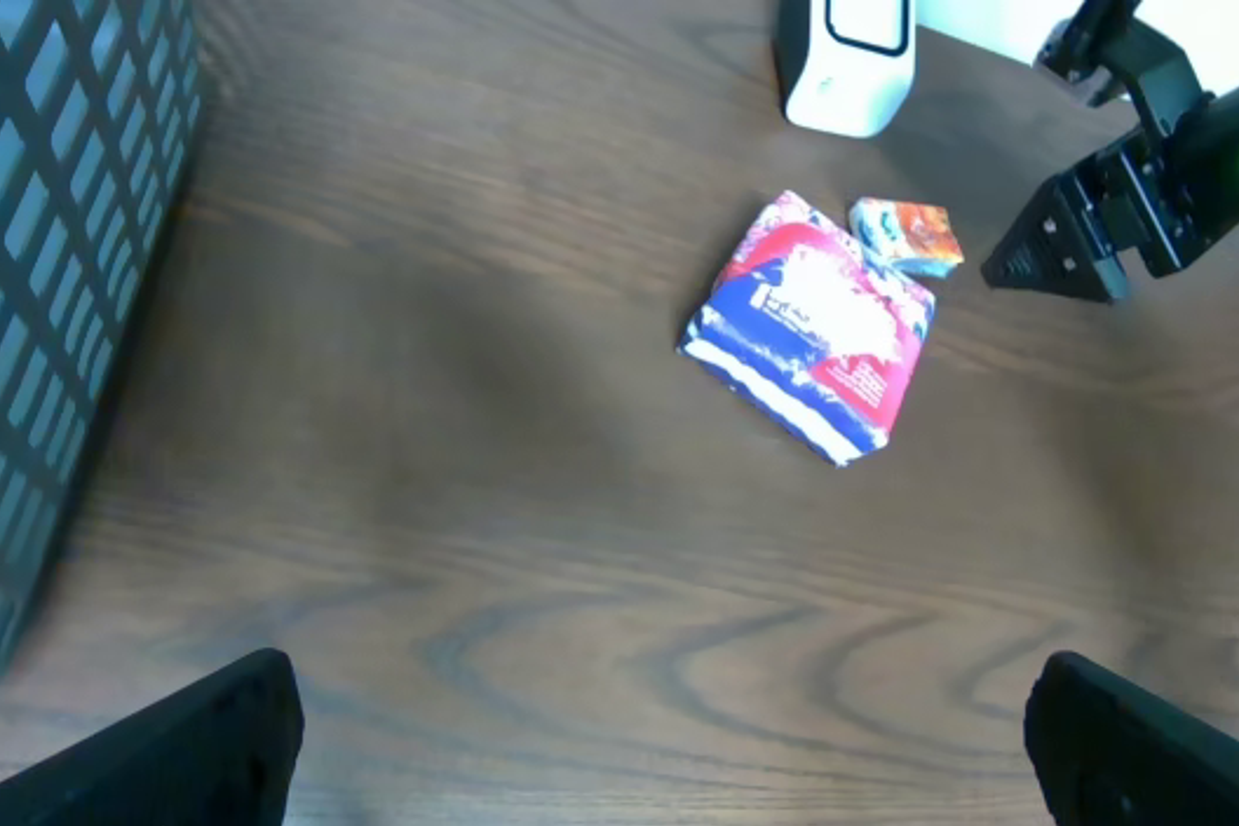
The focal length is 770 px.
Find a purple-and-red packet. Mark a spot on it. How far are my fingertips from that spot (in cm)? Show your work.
Where the fingertips would meet: pixel (653, 693), depth ≈ 9.5 cm
Purple-and-red packet: pixel (810, 320), depth ≈ 44.9 cm
Forward = object depth - fingertip depth = 44.9 - 9.5 = 35.4 cm
Right of the fingertips ≈ 8.9 cm
Down from the fingertips ≈ -9.4 cm
Straight-line distance = √(forward² + right² + down²) = √(35.4² + 8.9² + (-9.4)²) = 37.7 cm
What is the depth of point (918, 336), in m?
0.48
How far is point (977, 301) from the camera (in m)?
0.58
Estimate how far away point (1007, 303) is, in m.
0.60
